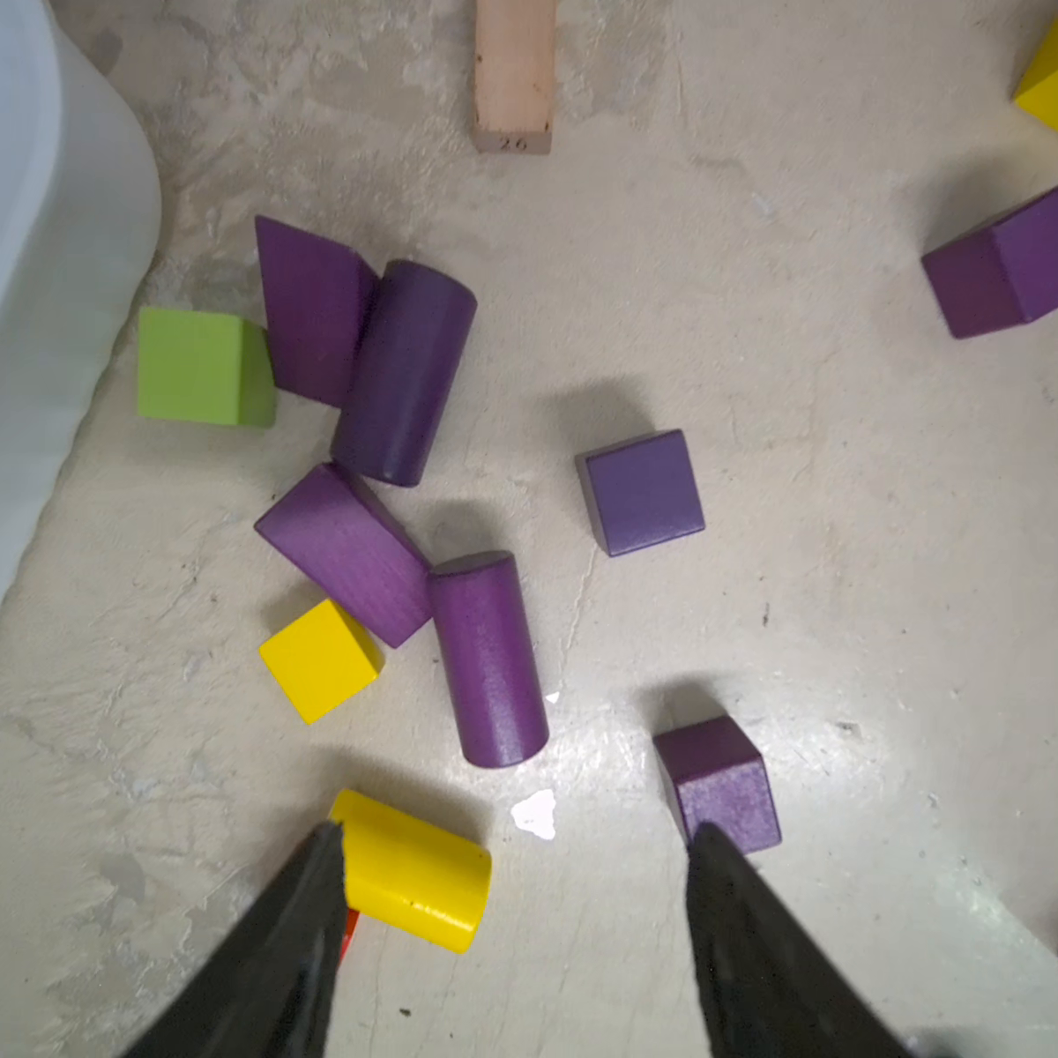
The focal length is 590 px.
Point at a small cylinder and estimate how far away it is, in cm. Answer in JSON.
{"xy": [426, 306], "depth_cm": 17.2}
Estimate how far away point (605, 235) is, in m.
0.199
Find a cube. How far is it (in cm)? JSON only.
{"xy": [637, 475], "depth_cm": 17.6}
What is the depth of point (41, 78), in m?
0.130
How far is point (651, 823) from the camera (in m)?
0.219
